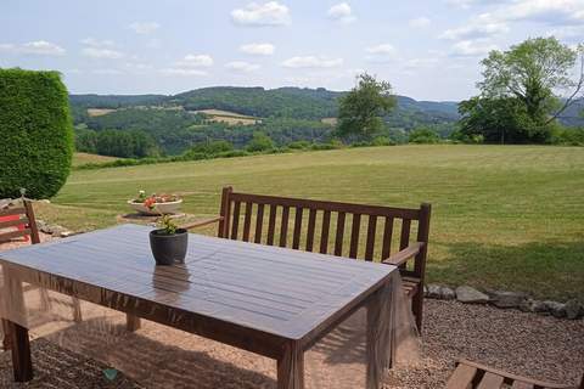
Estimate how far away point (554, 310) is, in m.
4.320
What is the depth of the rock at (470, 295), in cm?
470.3
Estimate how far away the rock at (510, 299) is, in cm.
454.7
